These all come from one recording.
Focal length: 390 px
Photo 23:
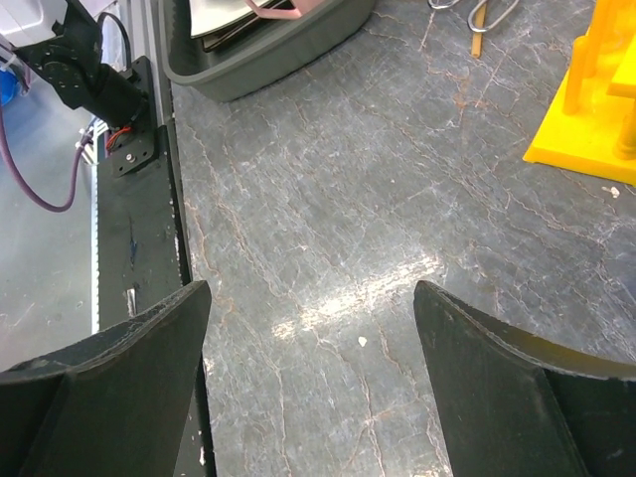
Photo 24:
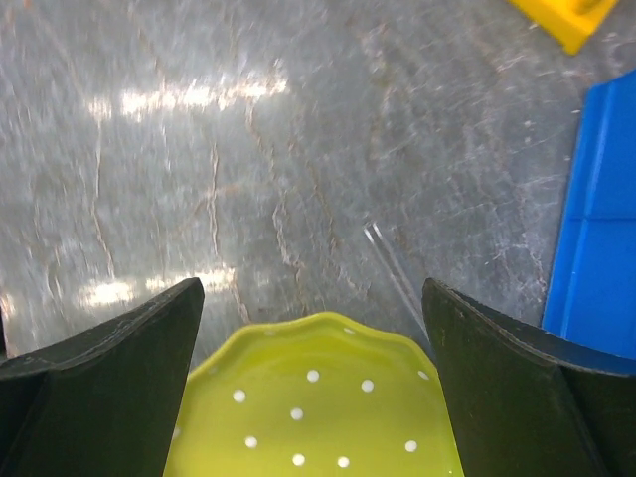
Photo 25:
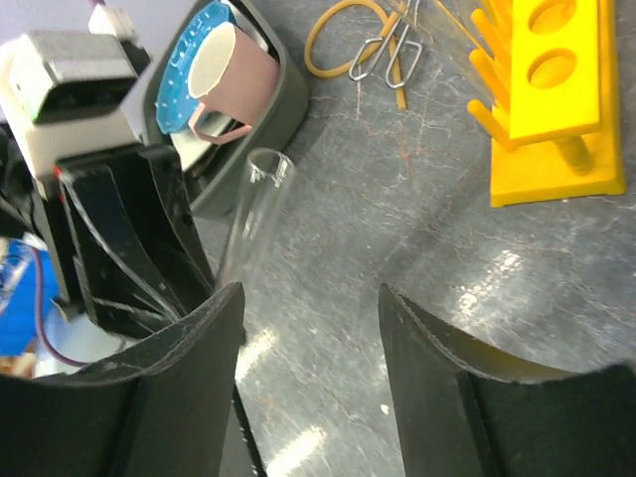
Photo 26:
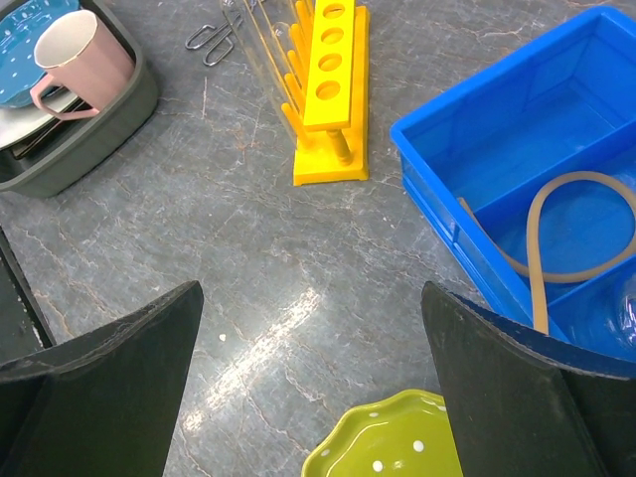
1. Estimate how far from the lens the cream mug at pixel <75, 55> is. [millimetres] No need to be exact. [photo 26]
Its depth is about 444 millimeters.
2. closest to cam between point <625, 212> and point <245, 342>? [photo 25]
Point <625, 212>, it seems.
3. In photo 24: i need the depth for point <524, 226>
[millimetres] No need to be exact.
Somewhere near 250 millimeters.
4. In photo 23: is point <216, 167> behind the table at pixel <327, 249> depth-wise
yes
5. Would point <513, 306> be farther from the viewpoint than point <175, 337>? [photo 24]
yes
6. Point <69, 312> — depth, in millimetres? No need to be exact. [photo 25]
Somewhere near 221 millimeters.
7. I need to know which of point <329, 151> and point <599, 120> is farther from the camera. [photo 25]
It would be point <329, 151>.
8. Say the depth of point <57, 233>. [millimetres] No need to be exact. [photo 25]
Estimated at 209 millimeters.
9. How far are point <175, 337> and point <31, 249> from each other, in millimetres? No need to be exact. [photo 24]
Straight line: 177 millimeters.
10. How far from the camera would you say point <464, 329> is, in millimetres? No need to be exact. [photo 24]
Close to 109 millimeters.
